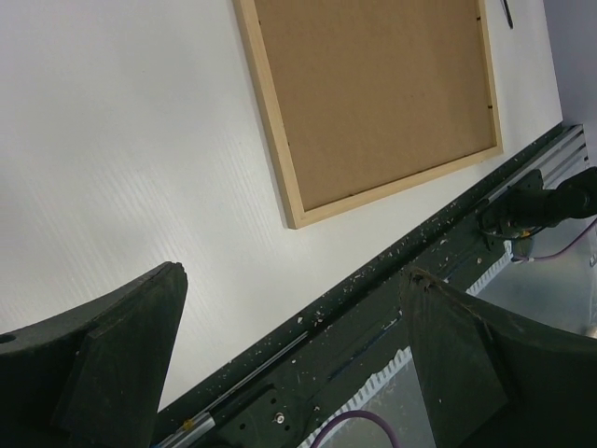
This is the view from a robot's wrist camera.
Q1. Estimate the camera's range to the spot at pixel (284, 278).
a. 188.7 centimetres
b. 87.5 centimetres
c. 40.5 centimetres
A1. c

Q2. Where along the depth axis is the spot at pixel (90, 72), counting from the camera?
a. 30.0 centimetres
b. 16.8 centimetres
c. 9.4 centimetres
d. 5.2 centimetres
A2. a

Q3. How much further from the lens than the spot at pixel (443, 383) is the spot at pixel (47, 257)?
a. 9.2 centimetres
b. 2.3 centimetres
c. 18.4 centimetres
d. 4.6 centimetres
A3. c

